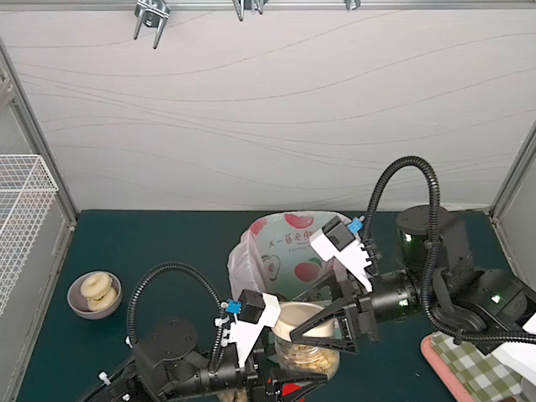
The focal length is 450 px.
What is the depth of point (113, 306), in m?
0.976
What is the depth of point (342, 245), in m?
0.526
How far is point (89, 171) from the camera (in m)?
1.158
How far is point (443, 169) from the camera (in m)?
1.172
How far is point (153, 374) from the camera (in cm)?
49.0
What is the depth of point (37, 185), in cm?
75.0
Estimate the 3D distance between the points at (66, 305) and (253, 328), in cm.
59.8
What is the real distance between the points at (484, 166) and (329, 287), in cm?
78.7
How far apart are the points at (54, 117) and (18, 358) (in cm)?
55.3
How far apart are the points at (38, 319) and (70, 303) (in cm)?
17.0
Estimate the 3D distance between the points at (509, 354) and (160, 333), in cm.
37.8
